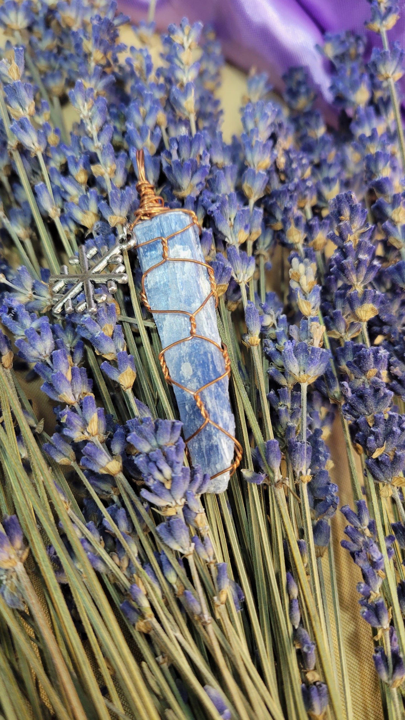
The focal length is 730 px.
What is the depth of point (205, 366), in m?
0.11
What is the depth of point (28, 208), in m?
0.13
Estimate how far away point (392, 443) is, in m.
0.11
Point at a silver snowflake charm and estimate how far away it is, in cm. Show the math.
Location: (89, 278)
Endpoints: (52, 309), (135, 241)
Span in pixels = √((135 − 52)² + (309 − 241)²) = 107 px
Actual span ≈ 1.7 cm
Depth = focal length × actual span / span in pixels = 730 × 1.7 / 107 = 11.6 cm
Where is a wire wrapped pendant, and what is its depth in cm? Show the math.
Location: (188, 329)
Endpoints: (142, 150), (222, 490)
Span in pixels = √((222 − 142)² + (490 − 150)²) = 349 px
Actual span ≈ 5.4 cm
Depth = focal length × actual span / span in pixels = 730 × 5.4 / 349 = 11.3 cm
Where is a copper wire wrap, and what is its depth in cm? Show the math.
Location: (145, 213)
Endpoints: (140, 150), (226, 469)
Span in pixels = √((226 − 140)² + (469 − 150)²) = 330 px
Actual span ≈ 5.4 cm
Depth = focal length × actual span / span in pixels = 730 × 5.4 / 330 = 11.9 cm
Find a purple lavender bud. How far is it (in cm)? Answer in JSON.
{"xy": [252, 324], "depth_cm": 11.0}
